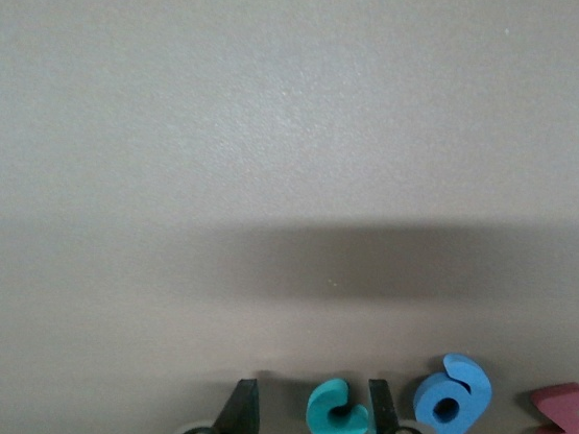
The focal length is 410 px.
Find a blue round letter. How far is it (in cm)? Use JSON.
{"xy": [454, 396], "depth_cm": 15.8}
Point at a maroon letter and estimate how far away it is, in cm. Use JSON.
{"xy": [564, 418], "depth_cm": 15.9}
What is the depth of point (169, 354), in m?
0.167
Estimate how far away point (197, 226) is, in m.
0.158
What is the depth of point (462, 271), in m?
0.158
